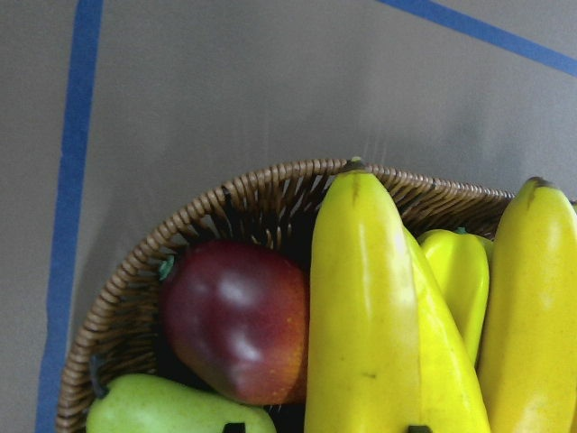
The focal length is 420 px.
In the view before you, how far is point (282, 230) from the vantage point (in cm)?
21.8

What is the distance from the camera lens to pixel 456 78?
250mm

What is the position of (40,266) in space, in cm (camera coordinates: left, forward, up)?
(11.3, 18.8, -2.3)

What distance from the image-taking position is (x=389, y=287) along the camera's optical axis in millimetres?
155

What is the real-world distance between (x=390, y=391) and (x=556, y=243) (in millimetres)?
103

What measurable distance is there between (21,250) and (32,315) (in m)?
0.031

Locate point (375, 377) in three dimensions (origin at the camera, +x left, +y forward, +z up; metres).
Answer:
(-0.031, 0.148, -0.058)

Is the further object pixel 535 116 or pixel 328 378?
pixel 535 116

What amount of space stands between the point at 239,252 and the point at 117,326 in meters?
0.061

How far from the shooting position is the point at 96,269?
0.647ft

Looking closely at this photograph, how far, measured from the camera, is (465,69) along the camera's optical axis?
0.825 ft

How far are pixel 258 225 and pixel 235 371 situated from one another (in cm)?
7.1

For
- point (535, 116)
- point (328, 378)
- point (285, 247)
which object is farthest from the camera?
point (535, 116)

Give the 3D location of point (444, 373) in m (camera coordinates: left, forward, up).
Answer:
(-0.063, 0.169, -0.065)

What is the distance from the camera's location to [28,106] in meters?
0.174

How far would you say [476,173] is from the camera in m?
0.272

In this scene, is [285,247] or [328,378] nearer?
[328,378]

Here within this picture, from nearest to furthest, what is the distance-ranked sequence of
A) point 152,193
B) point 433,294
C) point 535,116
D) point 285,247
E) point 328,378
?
point 328,378 → point 433,294 → point 152,193 → point 285,247 → point 535,116

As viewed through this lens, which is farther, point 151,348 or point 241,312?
point 151,348

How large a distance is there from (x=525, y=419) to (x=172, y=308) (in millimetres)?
158

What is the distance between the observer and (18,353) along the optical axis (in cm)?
19.2

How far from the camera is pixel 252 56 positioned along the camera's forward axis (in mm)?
203

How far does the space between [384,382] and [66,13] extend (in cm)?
19.3
